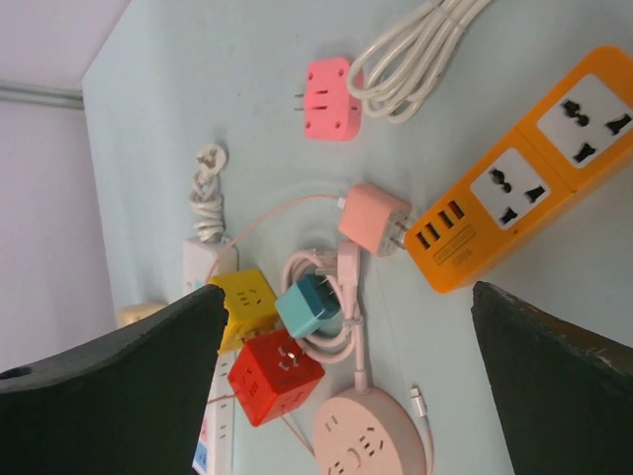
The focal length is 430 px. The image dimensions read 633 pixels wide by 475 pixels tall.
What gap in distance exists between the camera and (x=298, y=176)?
0.41 m

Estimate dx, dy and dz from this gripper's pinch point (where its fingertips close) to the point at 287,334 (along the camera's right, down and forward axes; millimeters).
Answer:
(-39, 76, 264)

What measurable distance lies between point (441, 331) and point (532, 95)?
0.550ft

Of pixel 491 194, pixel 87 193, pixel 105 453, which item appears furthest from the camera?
pixel 87 193

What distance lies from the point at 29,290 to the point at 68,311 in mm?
77

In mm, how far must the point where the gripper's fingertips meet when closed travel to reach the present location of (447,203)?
132

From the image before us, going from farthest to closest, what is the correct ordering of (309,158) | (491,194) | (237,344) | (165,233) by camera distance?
1. (165,233)
2. (237,344)
3. (309,158)
4. (491,194)

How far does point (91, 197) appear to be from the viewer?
928 millimetres

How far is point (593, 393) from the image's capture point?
0.07 metres

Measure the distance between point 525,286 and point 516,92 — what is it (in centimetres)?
11.9

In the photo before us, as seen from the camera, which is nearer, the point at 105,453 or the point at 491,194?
the point at 105,453

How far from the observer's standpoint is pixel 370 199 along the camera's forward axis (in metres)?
0.31

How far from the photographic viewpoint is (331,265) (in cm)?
35.3

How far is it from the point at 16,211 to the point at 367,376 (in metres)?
0.79

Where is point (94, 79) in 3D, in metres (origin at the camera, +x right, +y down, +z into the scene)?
(-0.408, -0.291, 0.815)

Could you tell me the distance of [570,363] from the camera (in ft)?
0.26

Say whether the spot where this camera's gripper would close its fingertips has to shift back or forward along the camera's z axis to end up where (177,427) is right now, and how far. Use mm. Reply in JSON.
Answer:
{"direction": "back", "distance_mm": 39}

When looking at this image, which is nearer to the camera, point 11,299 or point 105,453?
point 105,453

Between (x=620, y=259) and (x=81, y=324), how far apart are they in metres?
0.92

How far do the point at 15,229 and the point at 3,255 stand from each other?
53 mm

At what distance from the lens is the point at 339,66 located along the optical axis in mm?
333

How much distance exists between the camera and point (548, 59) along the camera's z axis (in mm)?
233

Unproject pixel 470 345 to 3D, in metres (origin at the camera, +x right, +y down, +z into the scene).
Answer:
(0.106, 0.075, 0.286)

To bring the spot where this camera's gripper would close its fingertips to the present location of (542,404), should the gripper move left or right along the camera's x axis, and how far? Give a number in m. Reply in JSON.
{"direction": "right", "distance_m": 0.040}

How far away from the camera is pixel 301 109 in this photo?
1.291 feet

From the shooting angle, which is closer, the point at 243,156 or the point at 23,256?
the point at 243,156

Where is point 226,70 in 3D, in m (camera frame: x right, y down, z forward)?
(-0.100, -0.185, 0.482)
